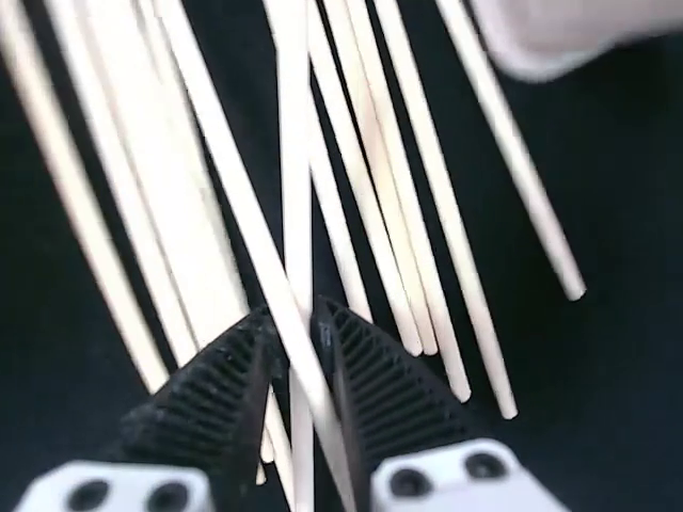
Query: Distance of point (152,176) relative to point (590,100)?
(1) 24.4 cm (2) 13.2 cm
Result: 2
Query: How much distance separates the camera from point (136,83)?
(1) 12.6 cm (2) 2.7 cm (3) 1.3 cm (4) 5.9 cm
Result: 1
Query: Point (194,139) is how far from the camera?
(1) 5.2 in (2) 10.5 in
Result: 1
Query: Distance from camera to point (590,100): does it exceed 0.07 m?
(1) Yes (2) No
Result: 1
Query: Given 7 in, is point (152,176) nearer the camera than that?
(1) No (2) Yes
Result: 2
